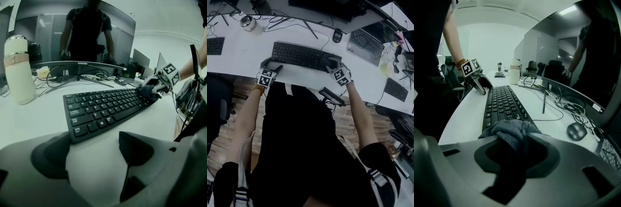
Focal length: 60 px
In this photo, of the spot at (64,156) and the spot at (73,149), the one closer to the camera is the spot at (64,156).
The spot at (119,129) lies at roughly 12.6 cm from the camera.
The spot at (107,158) sits 7.8 cm from the camera.
